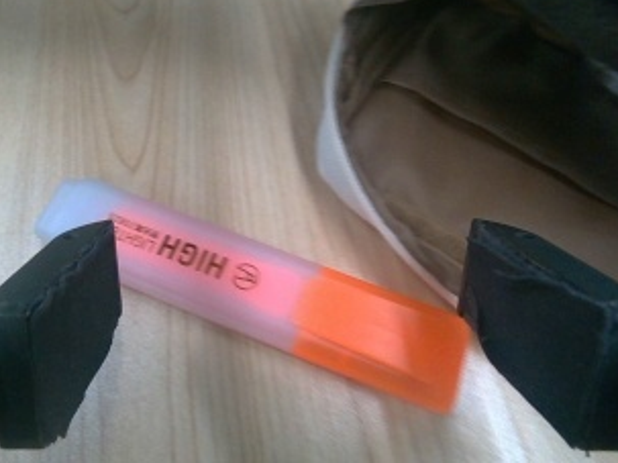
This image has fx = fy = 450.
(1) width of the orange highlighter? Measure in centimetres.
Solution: The orange highlighter: about 2.4 cm.
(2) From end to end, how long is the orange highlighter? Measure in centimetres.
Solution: It's about 11.9 cm long.
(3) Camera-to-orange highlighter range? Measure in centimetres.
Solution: Approximately 10.8 cm.
